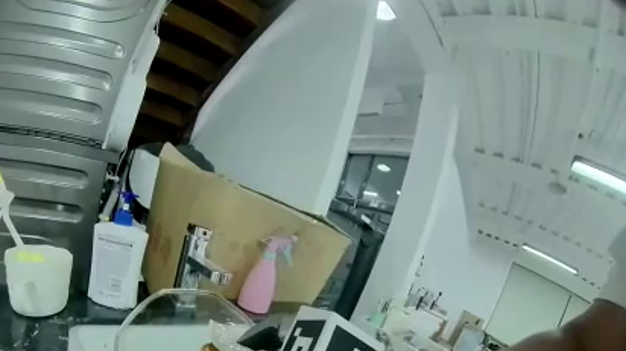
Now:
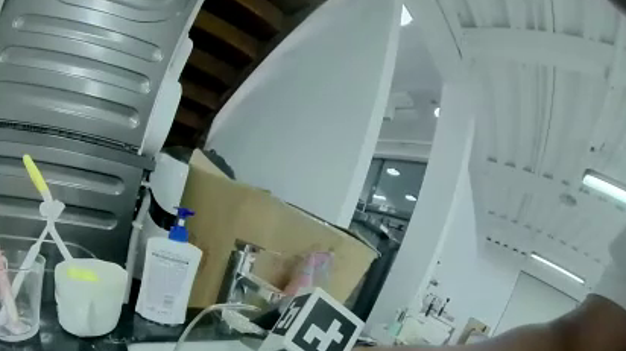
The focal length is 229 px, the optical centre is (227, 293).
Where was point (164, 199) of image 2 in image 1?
[142, 194]
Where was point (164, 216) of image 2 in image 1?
[143, 211]
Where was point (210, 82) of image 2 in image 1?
[190, 79]
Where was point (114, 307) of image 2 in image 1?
[60, 289]
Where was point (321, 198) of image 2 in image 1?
[295, 188]
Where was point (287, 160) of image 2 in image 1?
[265, 153]
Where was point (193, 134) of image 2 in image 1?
[177, 131]
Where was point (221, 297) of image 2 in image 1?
[176, 282]
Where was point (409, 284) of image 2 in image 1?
[393, 276]
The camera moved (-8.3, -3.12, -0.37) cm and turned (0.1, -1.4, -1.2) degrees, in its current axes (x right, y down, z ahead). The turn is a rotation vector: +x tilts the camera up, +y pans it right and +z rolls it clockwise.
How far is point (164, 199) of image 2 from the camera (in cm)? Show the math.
Match in image 1: (142, 194)
Lens distortion: too large to triangulate
Depth: about 118.8 cm
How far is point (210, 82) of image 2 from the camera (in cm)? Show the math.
Match in image 1: (190, 79)
Lens distortion: too large to triangulate
Depth: about 148.3 cm
